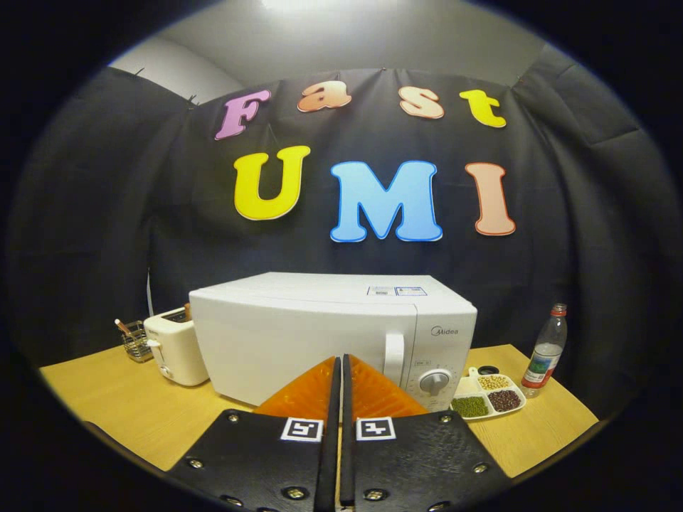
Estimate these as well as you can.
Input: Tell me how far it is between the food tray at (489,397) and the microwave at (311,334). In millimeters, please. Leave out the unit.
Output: 351
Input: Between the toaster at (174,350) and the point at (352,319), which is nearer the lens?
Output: point at (352,319)
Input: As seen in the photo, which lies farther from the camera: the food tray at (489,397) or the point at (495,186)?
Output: point at (495,186)
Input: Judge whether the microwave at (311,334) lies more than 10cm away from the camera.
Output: Yes
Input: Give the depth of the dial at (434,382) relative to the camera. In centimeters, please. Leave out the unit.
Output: 22.1
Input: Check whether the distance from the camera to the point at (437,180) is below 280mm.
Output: No
